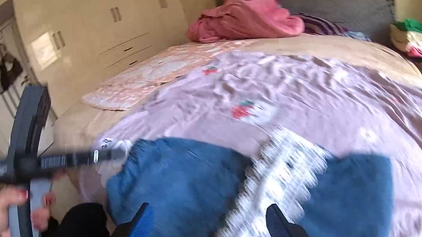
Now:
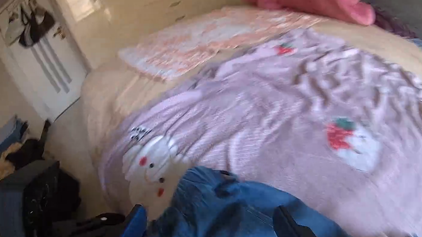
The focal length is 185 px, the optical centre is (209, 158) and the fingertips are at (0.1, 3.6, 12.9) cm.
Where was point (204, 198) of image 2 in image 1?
[142, 147]
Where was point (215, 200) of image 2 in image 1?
[148, 147]
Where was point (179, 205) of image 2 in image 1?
[129, 156]
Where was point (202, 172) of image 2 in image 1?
[142, 140]
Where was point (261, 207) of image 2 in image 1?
[176, 147]
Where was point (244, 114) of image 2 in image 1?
[175, 116]
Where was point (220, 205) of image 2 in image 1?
[151, 149]
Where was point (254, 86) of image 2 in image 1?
[182, 99]
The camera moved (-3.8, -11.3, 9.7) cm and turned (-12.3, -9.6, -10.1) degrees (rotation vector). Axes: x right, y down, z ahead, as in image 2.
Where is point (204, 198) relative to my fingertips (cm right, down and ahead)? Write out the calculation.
In image 1: (142, 147)
Lens distortion: small
Without the rotation = (142, 147) rotated by (12.3, 9.6, 10.1) degrees = (180, 98)
Disparity in y = 98 − 198 = -100 px
Pixels from centre = 98 − 158 = -60 px
Depth = (focal length × move down − pixels from centre × move ahead) / disparity = (185 × (-11.3) − (-60) × 9.7) / (-100) = (-2090.5 − (-582)) / (-100) = -1508.5 / (-100) = 15.1 cm
Right of the camera = (x − centre x) × depth / focal length = (204 − 209) × 15.1 / 185 = -0.4 cm
Down from the camera = (y − centre y) × depth / focal length = (198 − 158) × 15.1 / 185 = 3.3 cm
Offset = (right, down, depth) − fingertips = (-0.4, 3.3, 15.1) − (0.1, 3.6, 12.9) = (-0.5, -0.3, 2.2) cm
Between the fingers? no
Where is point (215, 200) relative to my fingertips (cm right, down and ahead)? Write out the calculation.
In image 1: (148, 147)
Lens distortion: small
Without the rotation = (148, 147) rotated by (12.3, 9.6, 10.1) degrees = (185, 99)
Disparity in y = 99 − 200 = -101 px
Pixels from centre = 99 − 158 = -59 px
Depth = (focal length × move down − pixels from centre × move ahead) / disparity = (185 × (-11.3) − (-59) × 9.7) / (-101) = (-2090.5 − (-572.3)) / (-101) = -1518.2 / (-101) = 15.0 cm
Right of the camera = (x − centre x) × depth / focal length = (215 − 209) × 15.0 / 185 = 0.5 cm
Down from the camera = (y − centre y) × depth / focal length = (200 − 158) × 15.0 / 185 = 3.4 cm
Offset = (right, down, depth) − fingertips = (0.5, 3.4, 15.0) − (0.1, 3.6, 12.9) = (0.4, -0.2, 2.1) cm
Between the fingers? no
